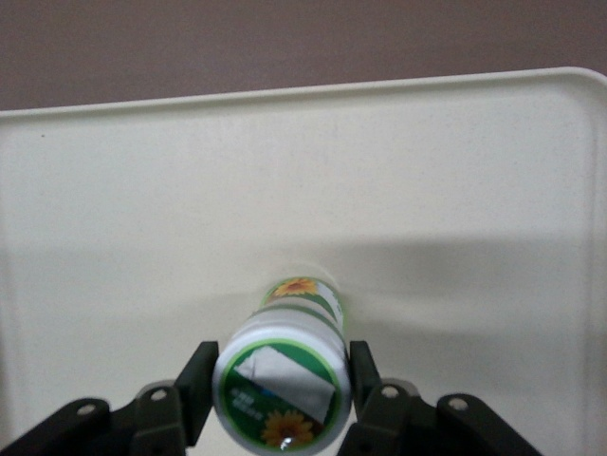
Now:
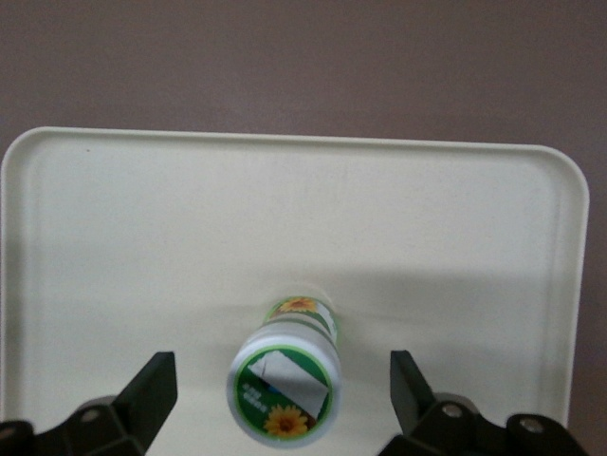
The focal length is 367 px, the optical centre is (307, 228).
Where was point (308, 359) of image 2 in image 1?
[306, 352]
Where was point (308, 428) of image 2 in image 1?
[314, 435]
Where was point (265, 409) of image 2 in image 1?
[260, 417]
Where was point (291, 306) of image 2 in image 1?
[287, 289]
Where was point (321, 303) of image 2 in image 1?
[322, 283]
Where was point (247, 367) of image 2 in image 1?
[233, 368]
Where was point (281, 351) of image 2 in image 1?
[272, 346]
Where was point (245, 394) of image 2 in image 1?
[234, 401]
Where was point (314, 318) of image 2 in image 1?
[313, 301]
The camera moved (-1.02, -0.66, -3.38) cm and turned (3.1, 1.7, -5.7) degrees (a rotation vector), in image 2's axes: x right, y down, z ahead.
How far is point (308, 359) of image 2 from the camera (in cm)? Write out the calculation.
Match in image 1: (306, 352)
Lens distortion: small
Without the rotation = (306, 352) rotated by (-3.1, -1.7, 5.7) degrees = (281, 373)
Parallax in x = 281 - 308 = -27 px
Pixels from centre = 281 - 307 = -26 px
Depth = (focal length * move right - pixels from centre * move ahead) / parallax = (367 * (-1.02) - (-26) * (-3.38)) / (-27) = (-374.34 - 87.88) / (-27) = -462.22 / (-27) = 17.1 cm
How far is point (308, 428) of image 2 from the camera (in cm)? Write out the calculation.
Match in image 1: (314, 435)
Lens distortion: small
Without the rotation = (314, 435) rotated by (-3.1, -1.7, 5.7) degrees = (281, 461)
Parallax in y = 461 - 428 = 33 px
Pixels from centre = 461 - 228 = 233 px
Depth = (focal length * move down - pixels from centre * move ahead) / parallax = (367 * (-0.66) - 233 * (-3.38)) / 33 = (-242.22 - (-787.54)) / 33 = 545.32 / 33 = 16.5 cm
